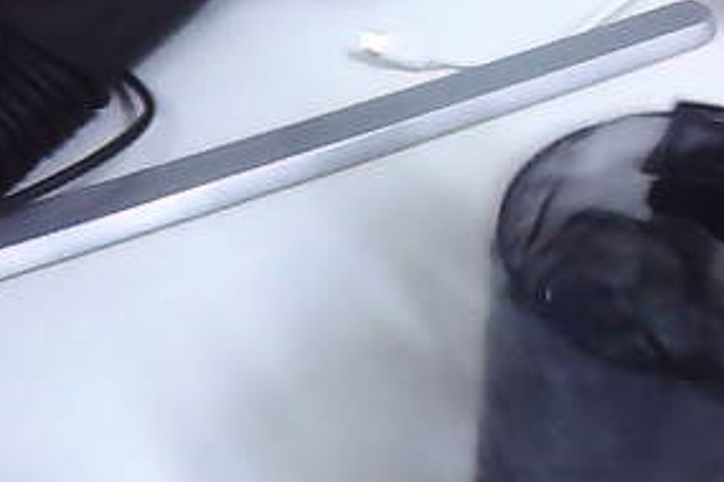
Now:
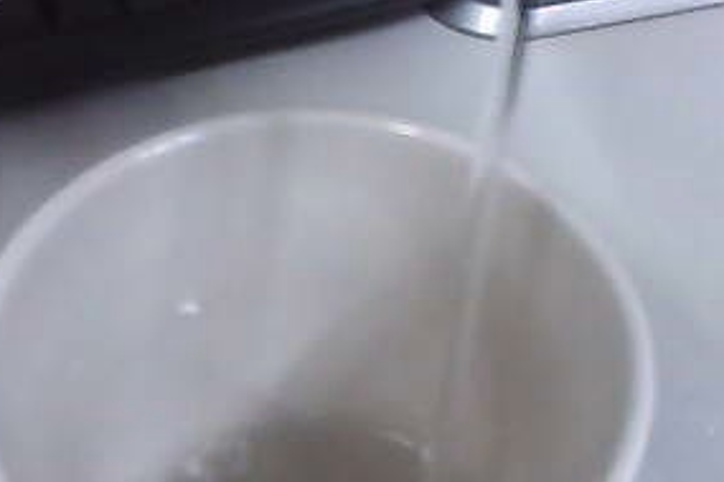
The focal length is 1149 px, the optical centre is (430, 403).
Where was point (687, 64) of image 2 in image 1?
[110, 299]
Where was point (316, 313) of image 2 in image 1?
out of view
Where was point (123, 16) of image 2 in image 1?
out of view
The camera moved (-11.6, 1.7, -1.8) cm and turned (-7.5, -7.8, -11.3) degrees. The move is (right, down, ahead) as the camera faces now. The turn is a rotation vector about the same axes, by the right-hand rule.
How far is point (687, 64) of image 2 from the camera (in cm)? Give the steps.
Match in image 1: (110, 299)
Lens distortion: small
Corrected for the turn = (110, 299) rotated by (7.5, 7.8, 11.3) degrees = (308, 104)
Parallax in x = 308 − 687 = -379 px
Pixels from centre = 308 − 430 = -122 px
Depth = (focal length × move right − pixels from centre × move ahead) / parallax = (1149 × (-11.6) − (-122) × (-1.8)) / (-379) = (-13328.4 − 219.6) / (-379) = -13548 / (-379) = 35.7 cm
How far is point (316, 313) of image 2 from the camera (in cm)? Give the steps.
Match in image 1: out of view, so can't triangulate
Depth by eye ≈ 19.2 cm
